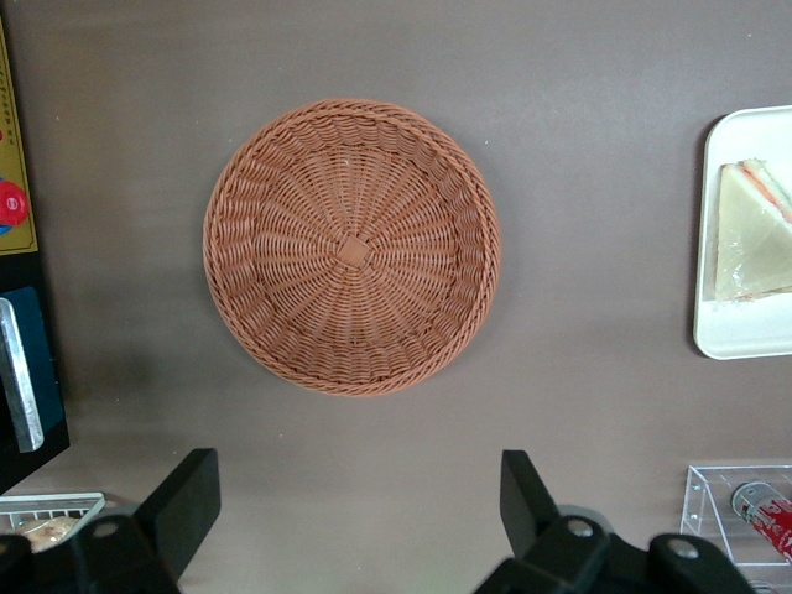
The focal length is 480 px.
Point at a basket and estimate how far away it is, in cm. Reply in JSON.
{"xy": [353, 235], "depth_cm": 51.0}
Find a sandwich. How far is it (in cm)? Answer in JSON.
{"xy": [755, 203], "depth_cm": 50.1}
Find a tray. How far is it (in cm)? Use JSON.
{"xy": [733, 328], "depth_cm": 53.7}
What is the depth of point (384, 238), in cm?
51.0
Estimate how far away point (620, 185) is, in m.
0.507
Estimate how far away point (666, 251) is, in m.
0.523
